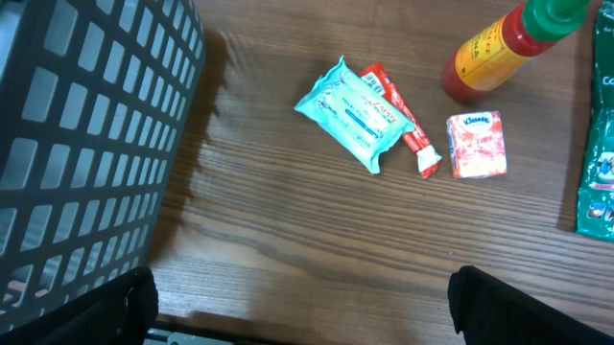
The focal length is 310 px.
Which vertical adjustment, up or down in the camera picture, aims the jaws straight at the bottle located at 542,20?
Up

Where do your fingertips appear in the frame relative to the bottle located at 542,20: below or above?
Below

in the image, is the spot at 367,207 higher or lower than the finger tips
Higher

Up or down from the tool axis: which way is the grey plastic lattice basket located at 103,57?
Up

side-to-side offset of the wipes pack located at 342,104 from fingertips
Right 3.9 cm

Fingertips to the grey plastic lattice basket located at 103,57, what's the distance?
About 19.0 cm

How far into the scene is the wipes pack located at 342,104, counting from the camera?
About 35.9 cm

